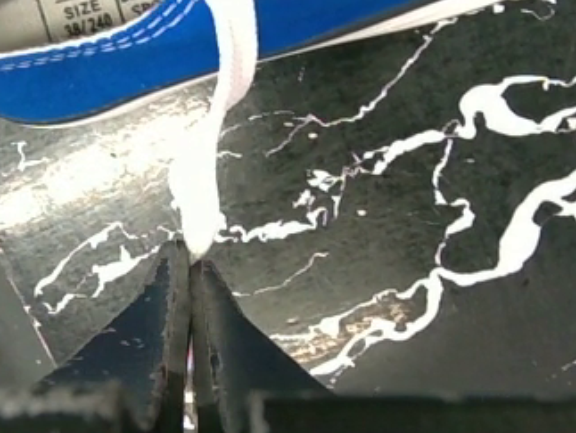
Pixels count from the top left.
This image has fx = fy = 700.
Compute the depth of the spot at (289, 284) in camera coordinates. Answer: 25.3 centimetres.
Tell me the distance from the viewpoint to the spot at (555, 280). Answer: 25.4 centimetres.
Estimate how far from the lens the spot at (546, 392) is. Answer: 26.5 centimetres.
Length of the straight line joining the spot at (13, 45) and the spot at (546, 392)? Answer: 21.9 centimetres.
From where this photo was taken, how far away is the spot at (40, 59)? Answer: 16.8 centimetres.
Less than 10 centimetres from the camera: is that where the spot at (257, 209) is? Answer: No.
